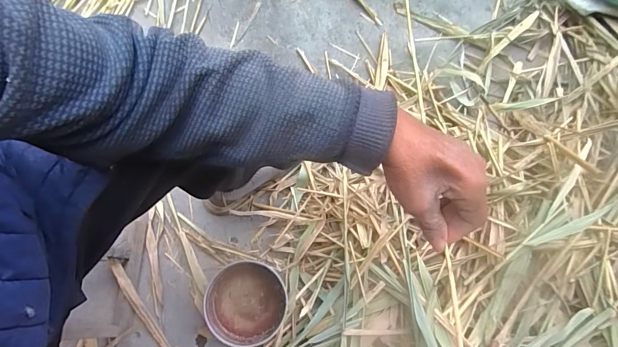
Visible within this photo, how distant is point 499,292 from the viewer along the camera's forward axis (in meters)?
0.637

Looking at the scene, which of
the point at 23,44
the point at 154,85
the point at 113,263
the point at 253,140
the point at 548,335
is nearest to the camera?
the point at 23,44

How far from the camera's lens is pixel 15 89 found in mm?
210

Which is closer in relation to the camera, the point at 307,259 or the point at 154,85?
the point at 154,85

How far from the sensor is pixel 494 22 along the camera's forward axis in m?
0.964

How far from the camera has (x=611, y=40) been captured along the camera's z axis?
88.7 cm

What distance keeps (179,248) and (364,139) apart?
2.094 ft

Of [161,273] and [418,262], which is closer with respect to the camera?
[418,262]

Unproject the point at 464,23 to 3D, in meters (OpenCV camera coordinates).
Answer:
(0.401, -0.388, 0.988)

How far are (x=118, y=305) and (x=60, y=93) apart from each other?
0.658 metres

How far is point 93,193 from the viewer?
0.371 metres

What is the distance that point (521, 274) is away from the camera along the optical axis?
25.03 inches

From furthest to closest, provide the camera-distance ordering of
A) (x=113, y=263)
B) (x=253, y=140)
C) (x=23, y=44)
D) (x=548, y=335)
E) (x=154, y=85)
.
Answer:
(x=113, y=263), (x=548, y=335), (x=253, y=140), (x=154, y=85), (x=23, y=44)

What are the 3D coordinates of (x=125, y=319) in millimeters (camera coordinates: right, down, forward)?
(-377, 300, 745)

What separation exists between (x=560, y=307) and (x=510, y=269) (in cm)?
10.0

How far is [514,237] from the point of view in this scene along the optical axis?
25.28 inches

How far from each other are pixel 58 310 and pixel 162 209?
0.462 meters

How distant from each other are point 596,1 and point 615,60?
0.573 feet

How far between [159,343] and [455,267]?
608 mm

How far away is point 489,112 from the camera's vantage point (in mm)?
841

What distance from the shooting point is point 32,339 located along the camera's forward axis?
24.9cm

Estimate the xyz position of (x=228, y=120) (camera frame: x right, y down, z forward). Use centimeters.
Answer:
(-6.8, -4.4, 31.1)

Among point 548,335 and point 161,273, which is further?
point 161,273
